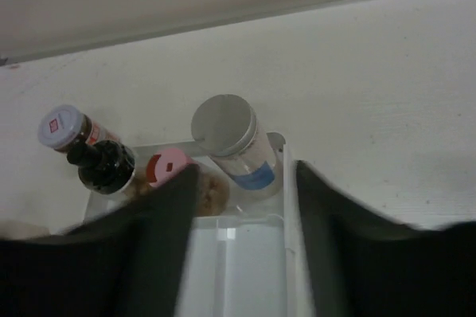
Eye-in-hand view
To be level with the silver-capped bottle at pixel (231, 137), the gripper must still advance 8.3 cm.
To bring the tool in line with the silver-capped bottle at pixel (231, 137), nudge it left.
